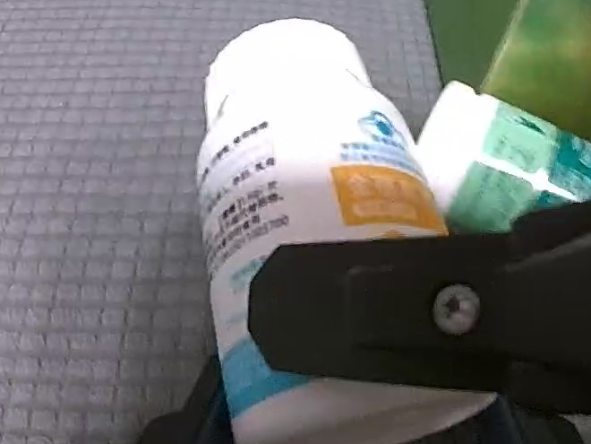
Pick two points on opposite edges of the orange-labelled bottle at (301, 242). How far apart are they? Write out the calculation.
Real size ~ 4.5 cm
Opposite edges: (207, 269), (437, 205)
Size in pixels = sqrt((437 - 207)**2 + (269 - 205)**2) = 239 px
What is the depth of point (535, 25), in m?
0.132
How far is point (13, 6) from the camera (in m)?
0.170
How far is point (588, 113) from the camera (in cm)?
15.9
